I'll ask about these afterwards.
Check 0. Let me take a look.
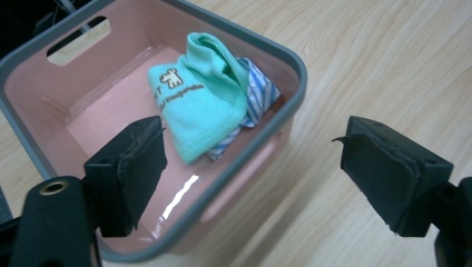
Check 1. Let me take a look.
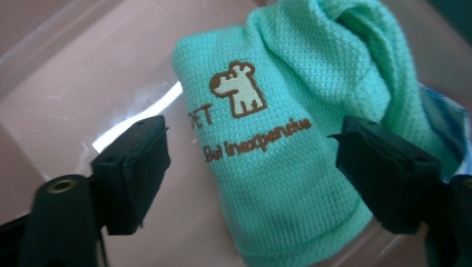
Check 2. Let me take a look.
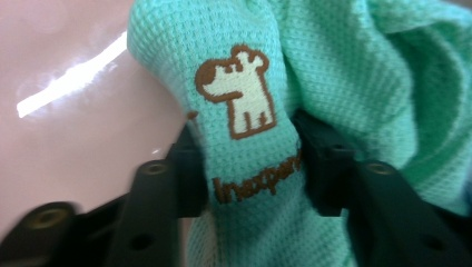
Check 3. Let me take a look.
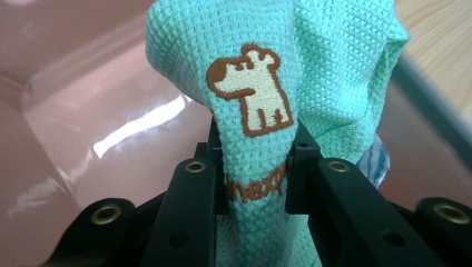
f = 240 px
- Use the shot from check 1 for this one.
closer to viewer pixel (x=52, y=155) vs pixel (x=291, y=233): Pixel (x=291, y=233).
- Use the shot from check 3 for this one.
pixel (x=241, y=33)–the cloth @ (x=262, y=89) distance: 1.9 centimeters.
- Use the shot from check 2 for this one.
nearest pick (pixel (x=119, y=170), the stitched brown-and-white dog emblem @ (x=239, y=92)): The stitched brown-and-white dog emblem @ (x=239, y=92).
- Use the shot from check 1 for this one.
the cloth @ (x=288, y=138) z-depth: 10.7 centimeters.
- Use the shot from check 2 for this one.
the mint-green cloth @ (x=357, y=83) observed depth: 8.2 centimeters.
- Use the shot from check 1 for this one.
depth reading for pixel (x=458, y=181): 6.4 centimeters.
